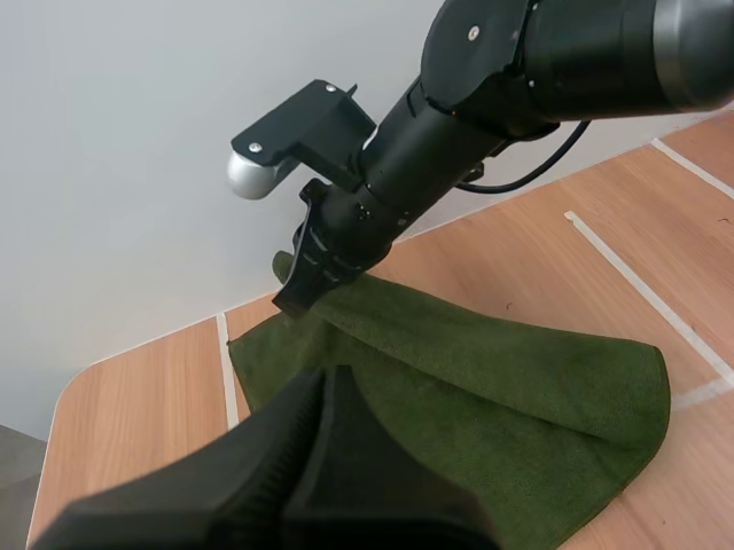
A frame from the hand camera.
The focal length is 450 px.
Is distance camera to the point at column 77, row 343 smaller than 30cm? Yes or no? No
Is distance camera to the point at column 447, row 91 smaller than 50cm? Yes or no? Yes
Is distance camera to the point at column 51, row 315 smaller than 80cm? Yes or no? Yes
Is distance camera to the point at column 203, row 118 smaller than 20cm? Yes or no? No
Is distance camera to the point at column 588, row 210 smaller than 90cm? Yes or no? Yes
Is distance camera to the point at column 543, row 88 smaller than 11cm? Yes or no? No
